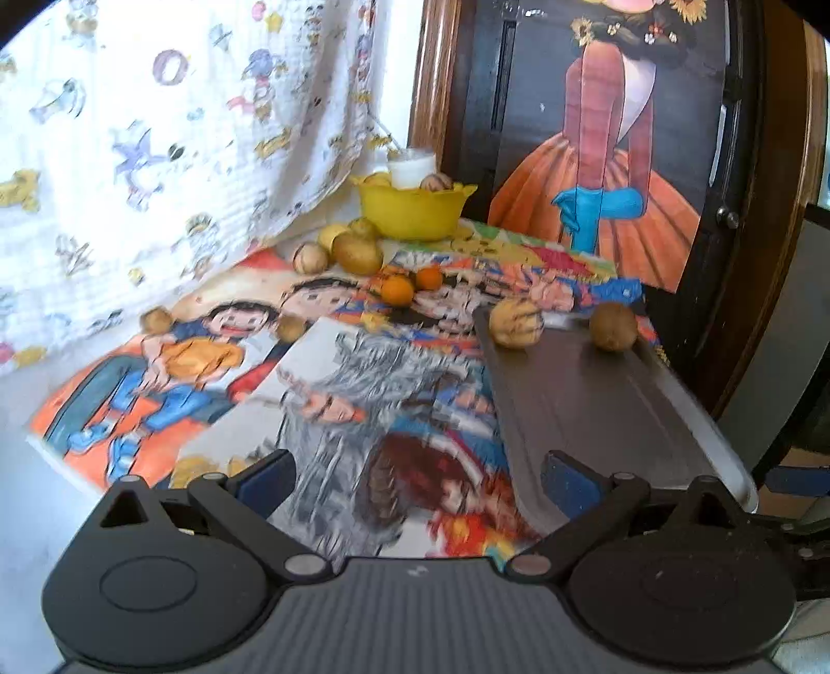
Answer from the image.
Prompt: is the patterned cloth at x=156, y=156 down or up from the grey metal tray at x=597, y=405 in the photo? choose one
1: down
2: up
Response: 2

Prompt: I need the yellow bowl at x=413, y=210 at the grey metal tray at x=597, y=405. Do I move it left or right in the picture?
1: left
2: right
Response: 2

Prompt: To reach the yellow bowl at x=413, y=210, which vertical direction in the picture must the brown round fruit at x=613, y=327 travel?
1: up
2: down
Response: 1

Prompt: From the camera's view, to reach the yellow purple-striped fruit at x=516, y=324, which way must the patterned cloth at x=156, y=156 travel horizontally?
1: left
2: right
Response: 2

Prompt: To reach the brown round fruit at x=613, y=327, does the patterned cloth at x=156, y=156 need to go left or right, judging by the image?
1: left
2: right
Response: 2

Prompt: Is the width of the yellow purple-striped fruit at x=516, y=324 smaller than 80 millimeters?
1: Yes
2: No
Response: 1

